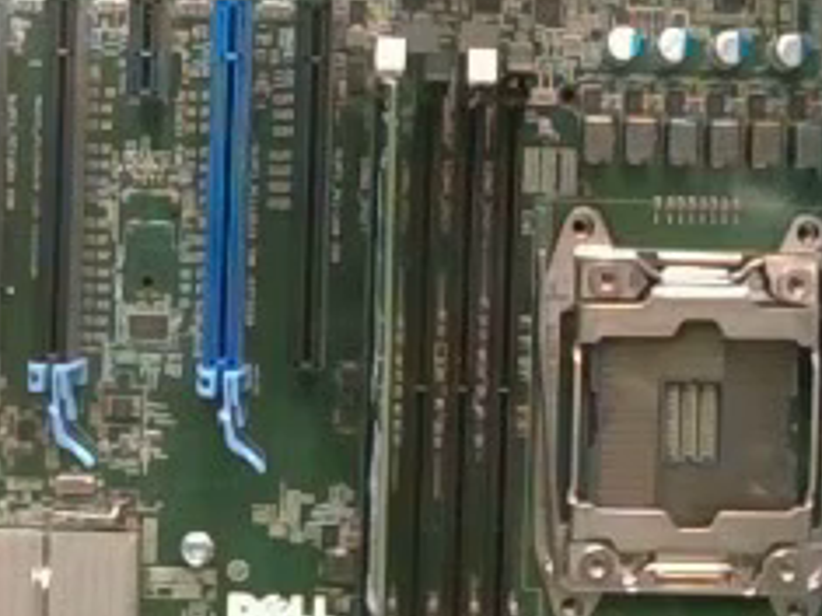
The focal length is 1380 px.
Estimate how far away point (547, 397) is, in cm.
34.0
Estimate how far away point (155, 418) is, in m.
0.345
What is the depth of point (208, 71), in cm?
34.6
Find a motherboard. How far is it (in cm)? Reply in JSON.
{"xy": [299, 218], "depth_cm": 34.2}
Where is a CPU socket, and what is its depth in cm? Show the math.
Location: (687, 362)
Edge pixels: (692, 591), (698, 252)
Size in pixels = sqrt((698 - 692)^2 + (591 - 252)^2) = 339 px
Actual size: about 8.4 cm
Distance = focal length * actual size / size in pixels = 1380 * 8.4 / 339 = 34.2 cm
